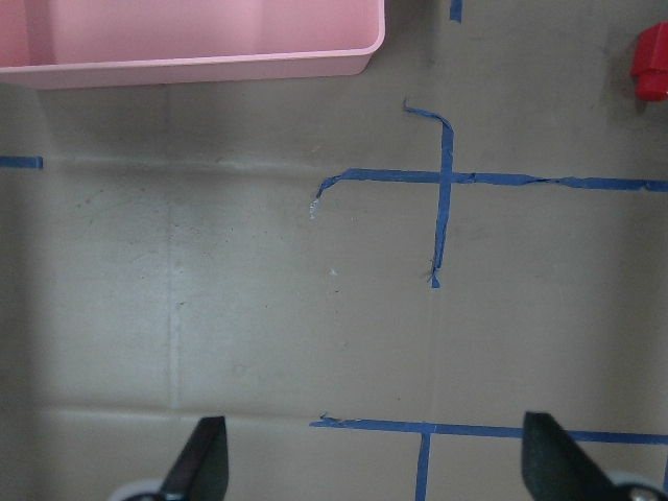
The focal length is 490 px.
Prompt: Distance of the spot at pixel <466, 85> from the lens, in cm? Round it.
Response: Around 43 cm.

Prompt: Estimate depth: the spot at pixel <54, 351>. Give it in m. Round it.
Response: Around 0.47 m.

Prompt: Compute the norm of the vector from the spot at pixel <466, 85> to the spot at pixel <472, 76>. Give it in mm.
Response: Around 9 mm.

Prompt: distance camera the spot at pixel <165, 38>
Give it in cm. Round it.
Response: Around 43 cm.

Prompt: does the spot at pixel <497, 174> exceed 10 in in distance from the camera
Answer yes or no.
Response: Yes.

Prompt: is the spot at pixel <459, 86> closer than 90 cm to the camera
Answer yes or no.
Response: Yes.

